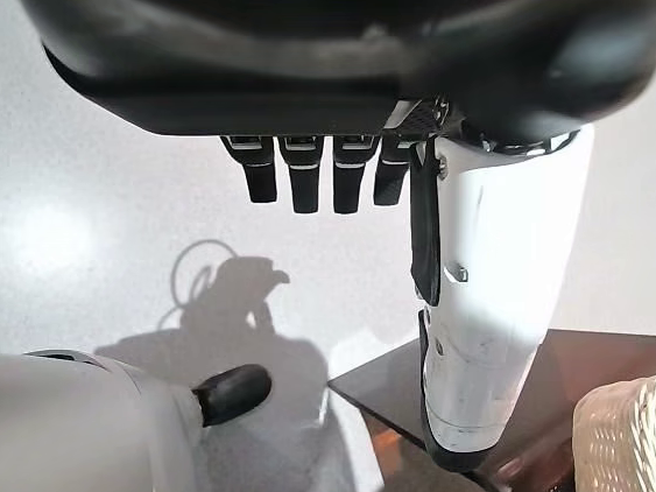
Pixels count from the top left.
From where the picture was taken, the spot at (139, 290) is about 56.3 cm away.
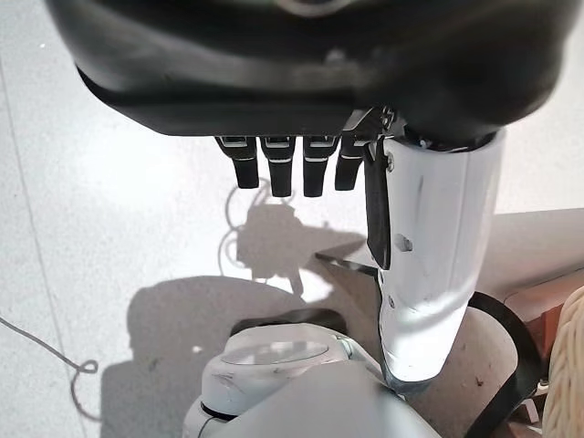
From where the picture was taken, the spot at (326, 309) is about 48.8 cm away.
